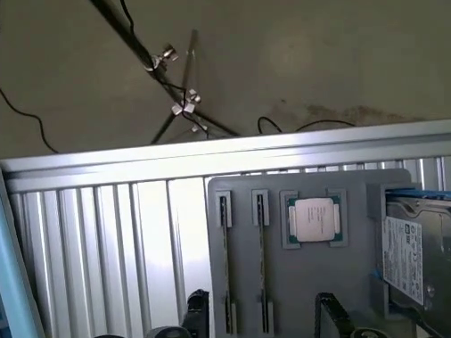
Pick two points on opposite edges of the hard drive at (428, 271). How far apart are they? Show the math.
Physical size ≈ 9.6 cm
Edge pixels: (428, 199), (428, 331)
Size in the image = 331 − 199 = 132 px
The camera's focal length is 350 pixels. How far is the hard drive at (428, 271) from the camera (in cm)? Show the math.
Depth = focal length × physical size ÷ size in the image = 350 × 9.6 ÷ 132 = 25.5 cm
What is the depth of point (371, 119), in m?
1.204
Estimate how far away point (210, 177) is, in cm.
36.8
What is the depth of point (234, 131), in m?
1.204
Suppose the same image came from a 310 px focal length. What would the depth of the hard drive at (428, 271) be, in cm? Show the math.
Depth = focal length × physical size ÷ size in the image = 310 × 9.6 ÷ 132 = 22.5 cm
